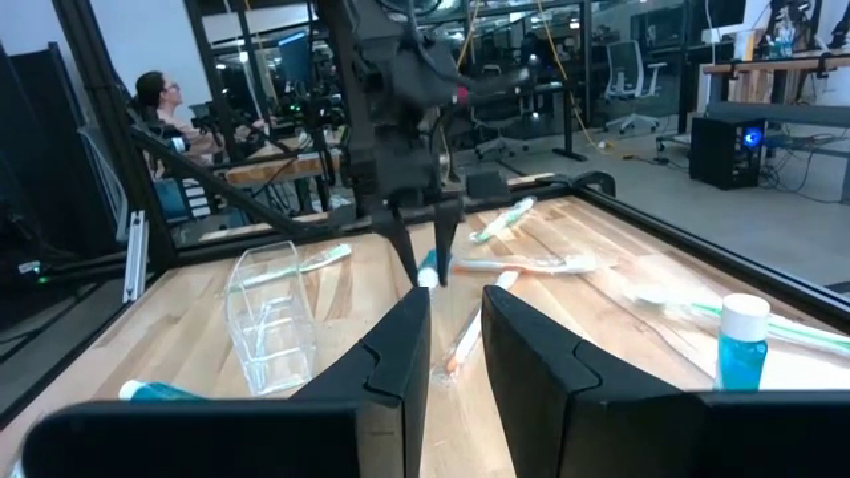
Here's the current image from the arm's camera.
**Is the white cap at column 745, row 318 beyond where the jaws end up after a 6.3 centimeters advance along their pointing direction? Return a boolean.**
true

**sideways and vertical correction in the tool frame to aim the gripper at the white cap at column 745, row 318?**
right: 17.2 centimeters, down: 7.2 centimeters

